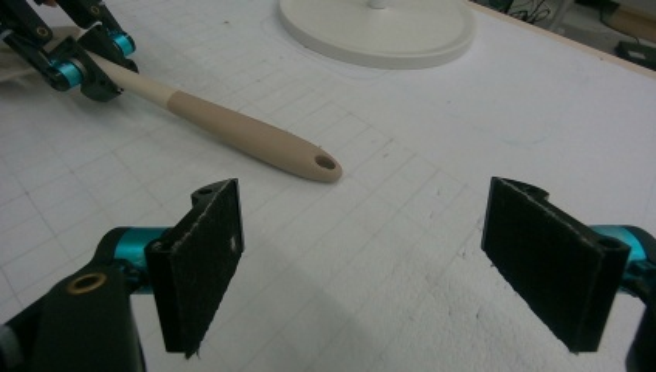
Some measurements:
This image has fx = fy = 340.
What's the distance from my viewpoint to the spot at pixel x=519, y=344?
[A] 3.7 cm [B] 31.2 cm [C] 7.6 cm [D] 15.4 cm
D
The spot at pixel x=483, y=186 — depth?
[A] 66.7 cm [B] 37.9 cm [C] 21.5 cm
C
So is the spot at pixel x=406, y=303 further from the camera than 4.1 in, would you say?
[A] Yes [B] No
A
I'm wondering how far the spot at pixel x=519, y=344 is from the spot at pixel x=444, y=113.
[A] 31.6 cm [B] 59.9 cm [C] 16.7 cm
C
